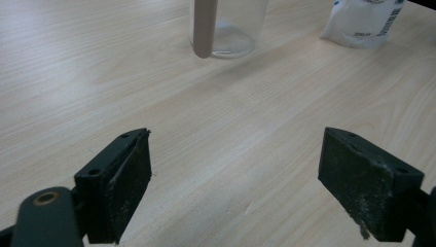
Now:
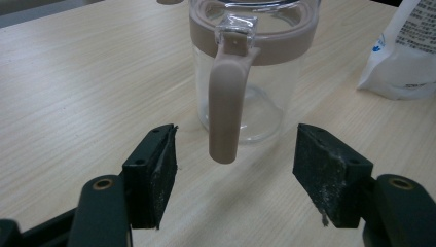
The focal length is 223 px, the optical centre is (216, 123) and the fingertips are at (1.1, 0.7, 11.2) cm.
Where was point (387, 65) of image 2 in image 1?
[341, 14]
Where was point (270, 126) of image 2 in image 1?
[244, 50]
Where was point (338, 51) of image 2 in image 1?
[313, 13]
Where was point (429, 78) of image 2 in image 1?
[372, 28]
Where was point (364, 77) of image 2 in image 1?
[325, 27]
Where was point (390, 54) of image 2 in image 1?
[344, 4]
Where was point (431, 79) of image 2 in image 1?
[374, 30]
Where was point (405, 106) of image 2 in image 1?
[354, 52]
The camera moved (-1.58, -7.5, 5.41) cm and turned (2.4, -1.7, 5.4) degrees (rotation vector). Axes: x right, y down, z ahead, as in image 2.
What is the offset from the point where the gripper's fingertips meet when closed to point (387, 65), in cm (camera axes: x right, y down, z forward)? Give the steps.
In image 1: (341, 14)
Lens distortion: small
Without the rotation = (341, 14) rotated by (-2.4, 1.7, -5.4) degrees = (337, 12)
Shift in y = 12 - 65 = -53 px
Pixels from centre = 12 - 123 = -111 px
Depth = (focal length × move down - pixels from centre × move ahead) / shift = (223 × (-7.5) - (-111) × 5.41) / (-53) = (-1672.5 - (-600.51)) / (-53) = -1071.99 / (-53) = 20.2 cm
Right of the camera = (x - centre x) × depth / focal length = (387 - 216) × 20.2 / 223 = 15.5 cm
Down from the camera = (y - centre y) × depth / focal length = (65 - 123) × 20.2 / 223 = -5.3 cm
From the fingertips = (right, down, depth) - fingertips = (15.5, -5.3, 20.2) - (1.1, 0.7, 11.2) = (14.4, -6.0, 9.0) cm
Between the fingers? no
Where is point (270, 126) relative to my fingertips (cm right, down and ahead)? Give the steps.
In image 1: (244, 50)
Lens distortion: small
Without the rotation = (244, 50) rotated by (-2.4, 1.7, -5.4) degrees = (244, 57)
Shift in y = 57 - 126 = -69 px
Pixels from centre = 57 - 123 = -66 px
Depth = (focal length × move down - pixels from centre × move ahead) / shift = (223 × (-7.5) - (-66) × 5.41) / (-69) = (-1672.5 - (-357.06)) / (-69) = -1315.44 / (-69) = 19.1 cm
Right of the camera = (x - centre x) × depth / focal length = (270 - 216) × 19.1 / 223 = 4.6 cm
Down from the camera = (y - centre y) × depth / focal length = (126 - 123) × 19.1 / 223 = 0.3 cm
From the fingertips = (right, down, depth) - fingertips = (4.6, 0.3, 19.1) - (1.1, 0.7, 11.2) = (3.5, -0.4, 7.9) cm
Between the fingers? no
